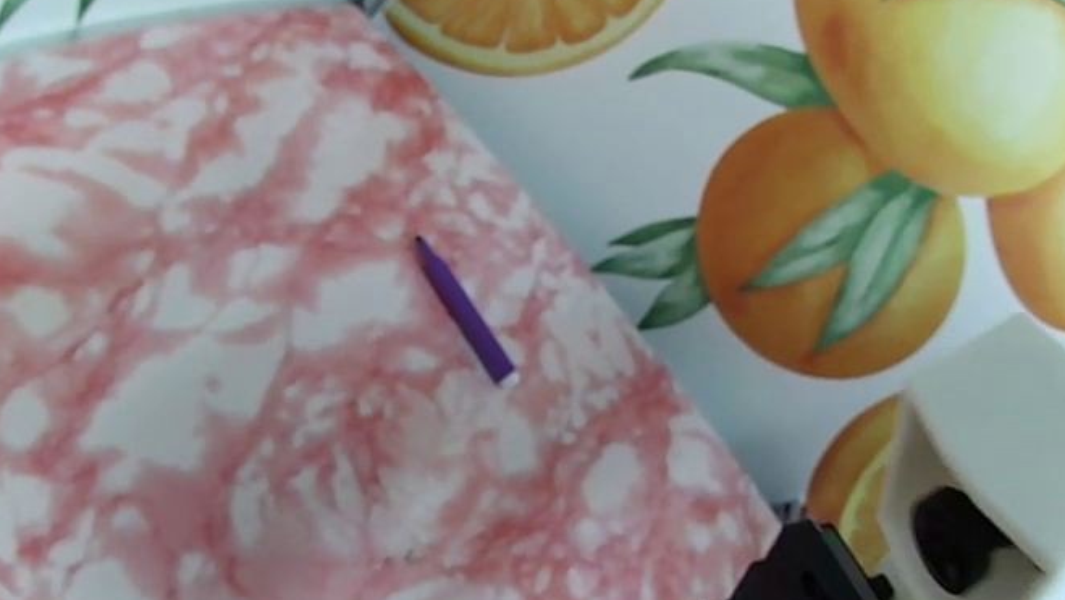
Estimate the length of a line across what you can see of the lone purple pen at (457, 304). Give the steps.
Real size ≈ 11.9 cm
Edges: (414, 238), (507, 379)
Size in the image = √((507 − 414)² + (379 − 238)²) = 169 px
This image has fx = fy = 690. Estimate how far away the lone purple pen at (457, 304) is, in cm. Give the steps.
Distance from the camera = focal length × real size / size in the image = 690 × 11.9 / 169 = 48.6 cm
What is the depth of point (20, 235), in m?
0.267
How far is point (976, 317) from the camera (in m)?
0.530
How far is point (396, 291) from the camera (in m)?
0.437
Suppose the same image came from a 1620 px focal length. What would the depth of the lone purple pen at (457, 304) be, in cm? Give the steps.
Distance from the camera = focal length × real size / size in the image = 1620 × 11.9 / 169 = 114.1 cm
